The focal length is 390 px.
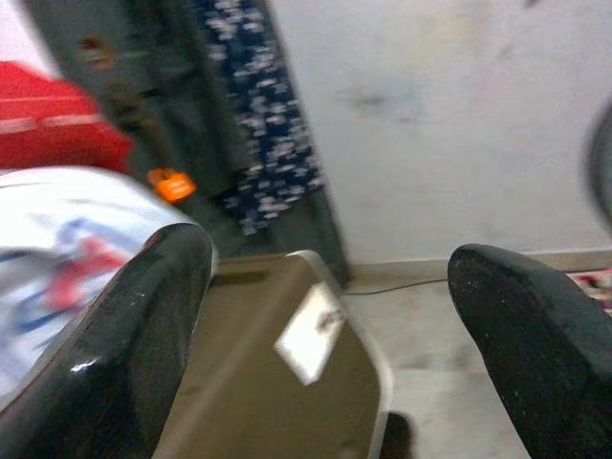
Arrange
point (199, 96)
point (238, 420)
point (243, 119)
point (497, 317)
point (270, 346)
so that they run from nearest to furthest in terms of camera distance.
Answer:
point (497, 317) < point (238, 420) < point (270, 346) < point (199, 96) < point (243, 119)

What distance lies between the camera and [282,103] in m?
1.131

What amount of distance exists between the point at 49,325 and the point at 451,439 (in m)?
0.888

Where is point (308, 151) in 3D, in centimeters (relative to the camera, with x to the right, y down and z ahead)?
(0.2, -23.6, 117.7)

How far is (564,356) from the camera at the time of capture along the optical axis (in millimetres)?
61

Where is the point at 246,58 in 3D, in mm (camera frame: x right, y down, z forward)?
(-164, -456, 1035)

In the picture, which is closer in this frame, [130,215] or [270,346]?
[270,346]

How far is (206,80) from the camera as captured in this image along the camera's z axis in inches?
33.45

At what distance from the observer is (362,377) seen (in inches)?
17.48

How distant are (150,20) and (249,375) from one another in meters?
0.838

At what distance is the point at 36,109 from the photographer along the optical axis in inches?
16.27

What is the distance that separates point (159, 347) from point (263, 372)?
279mm

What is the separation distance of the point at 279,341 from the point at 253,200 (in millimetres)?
687

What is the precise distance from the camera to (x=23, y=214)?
0.320 meters

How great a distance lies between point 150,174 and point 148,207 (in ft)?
1.370

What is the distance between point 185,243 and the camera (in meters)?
0.088

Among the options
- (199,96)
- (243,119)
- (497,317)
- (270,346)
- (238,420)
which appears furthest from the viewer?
(243,119)

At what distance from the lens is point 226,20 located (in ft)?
3.216

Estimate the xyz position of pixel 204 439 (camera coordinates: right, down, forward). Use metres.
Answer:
(-0.071, 0.143, 0.266)

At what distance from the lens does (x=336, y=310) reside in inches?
17.46

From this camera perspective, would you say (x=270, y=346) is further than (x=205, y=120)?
No

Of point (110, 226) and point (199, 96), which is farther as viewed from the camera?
point (199, 96)

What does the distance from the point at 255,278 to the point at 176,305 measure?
33.9 cm
